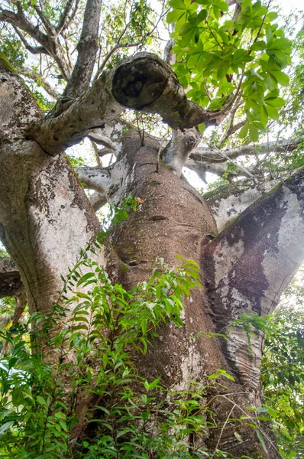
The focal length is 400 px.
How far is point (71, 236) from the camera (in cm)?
326.0
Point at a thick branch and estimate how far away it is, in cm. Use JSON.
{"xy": [118, 96], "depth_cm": 276.9}
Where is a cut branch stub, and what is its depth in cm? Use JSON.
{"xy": [156, 92], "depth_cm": 277.5}
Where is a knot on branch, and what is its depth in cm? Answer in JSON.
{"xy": [140, 81], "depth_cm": 271.7}
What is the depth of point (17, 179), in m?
3.19
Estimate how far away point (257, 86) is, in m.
2.60
